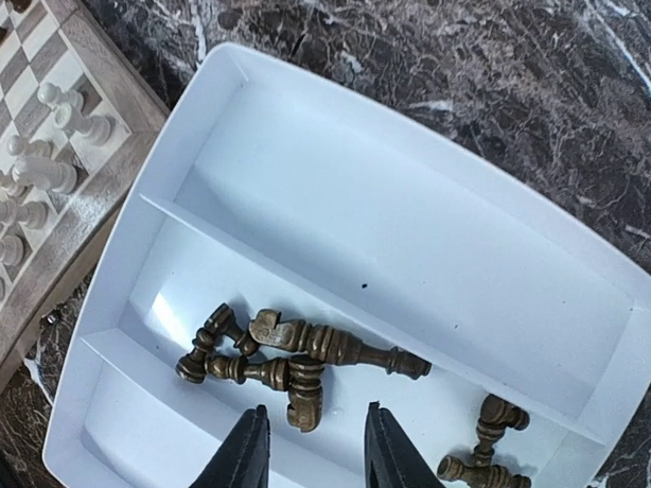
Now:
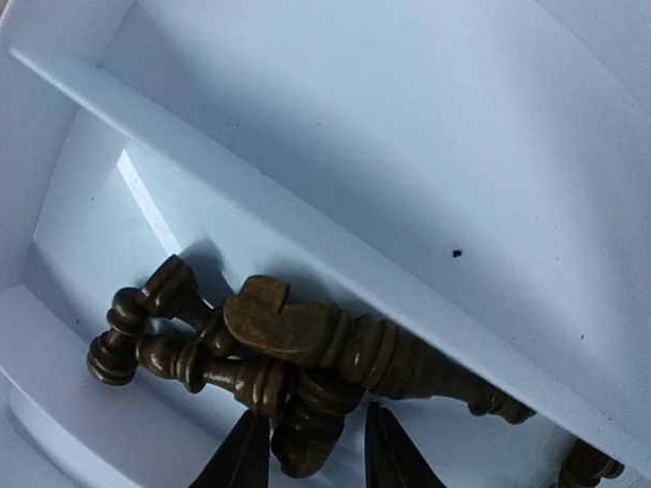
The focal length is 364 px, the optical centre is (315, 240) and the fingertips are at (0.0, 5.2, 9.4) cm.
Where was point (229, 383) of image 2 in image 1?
[258, 374]
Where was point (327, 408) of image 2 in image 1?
[306, 375]
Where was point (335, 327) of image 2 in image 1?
[302, 328]
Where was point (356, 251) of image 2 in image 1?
[310, 287]
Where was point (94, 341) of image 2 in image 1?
[183, 357]
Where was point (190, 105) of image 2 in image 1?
[225, 223]
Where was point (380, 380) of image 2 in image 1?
[326, 353]
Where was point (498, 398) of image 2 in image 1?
[396, 358]
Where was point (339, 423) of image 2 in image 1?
[318, 386]
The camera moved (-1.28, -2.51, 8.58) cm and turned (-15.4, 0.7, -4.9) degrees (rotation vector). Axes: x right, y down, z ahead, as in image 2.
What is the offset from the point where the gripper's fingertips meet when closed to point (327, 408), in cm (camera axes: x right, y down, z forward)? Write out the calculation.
Same point in image 1: (306, 375)
Lens distortion: significant, but it mostly cancels in the depth
Corrected for the turn = (306, 375) rotated by (15.4, -0.7, 4.9) degrees = (295, 270)
Shift in y = 270 − 408 = -138 px
Pixels from centre = 270 − 240 = 30 px
Depth = (focal length × move down − pixels from centre × move ahead) / shift = (364 × (-2.51) − 30 × 8.58) / (-138) = (-913.64 − 257.4) / (-138) = -1171.04 / (-138) = 8.5 cm
Right of the camera ≈ 0.3 cm
Down from the camera ≈ 4.2 cm
From the fingertips = (right, down, depth) − fingertips = (0.3, 4.2, 8.5) − (0.0, 5.2, 9.4) = (0.3, -1.0, -0.9) cm
Between the fingers? maybe
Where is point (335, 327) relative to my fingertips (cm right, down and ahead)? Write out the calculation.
Same point in image 1: (302, 328)
Lens distortion: small
Corrected for the turn = (302, 328) rotated by (15.4, -0.7, 4.9) degrees = (295, 227)
Shift in y = 227 − 327 = -100 px
Pixels from centre = 227 − 240 = -13 px
Depth = (focal length × move down − pixels from centre × move ahead) / shift = (364 × (-2.51) − (-13) × 8.58) / (-100) = (-913.64 − (-111.54)) / (-100) = -802.1 / (-100) = 8.0 cm
Right of the camera = (x − centre x) × depth / focal length = (335 − 315) × 8.0 / 364 = 0.4 cm
Down from the camera = (y − centre y) × depth / focal length = (327 − 240) × 8.0 / 364 = 1.9 cm
From the fingertips = (right, down, depth) − fingertips = (0.4, 1.9, 8.0) − (0.0, 5.2, 9.4) = (0.4, -3.3, -1.4) cm
Between the fingers? no
